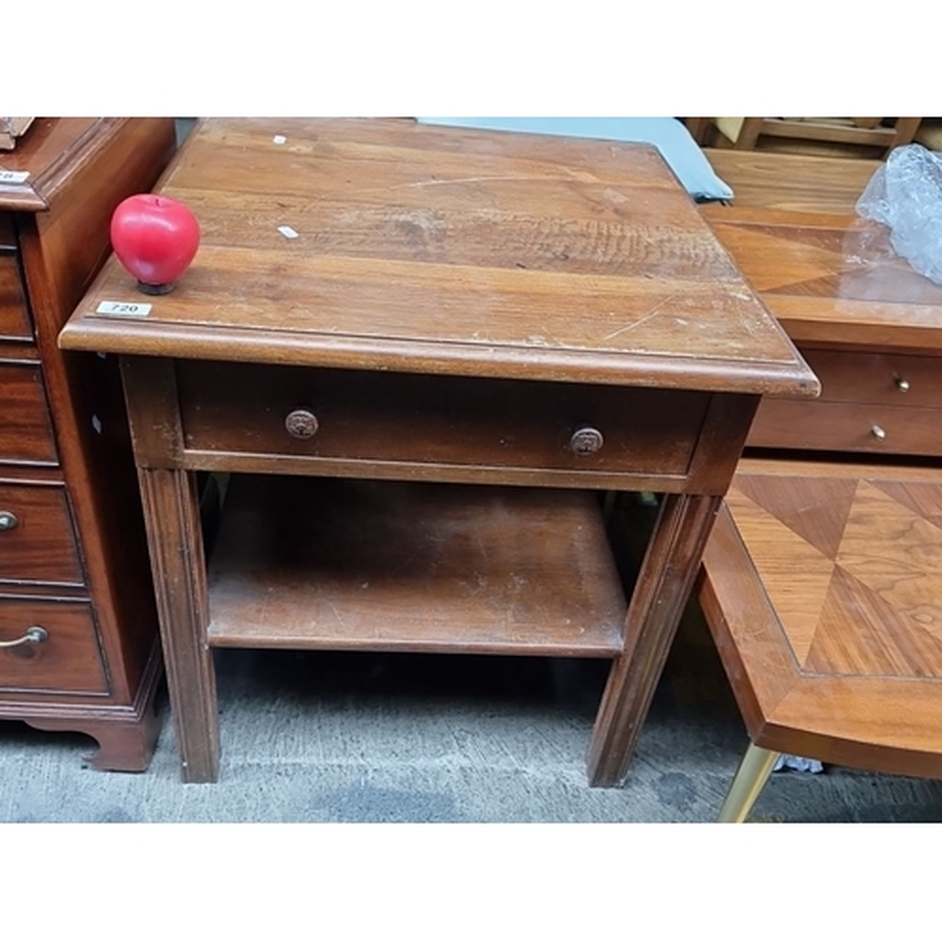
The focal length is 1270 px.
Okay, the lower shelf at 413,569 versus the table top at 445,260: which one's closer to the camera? The table top is closest.
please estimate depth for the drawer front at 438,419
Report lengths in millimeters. 1058 millimeters.
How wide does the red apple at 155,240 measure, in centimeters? 7.8 centimeters
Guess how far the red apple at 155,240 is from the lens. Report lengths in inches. Roughly 38.4 inches.
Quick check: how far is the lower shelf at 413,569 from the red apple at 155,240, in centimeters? About 48.6 centimeters.
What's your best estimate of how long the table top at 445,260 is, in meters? It's 0.556 meters long.
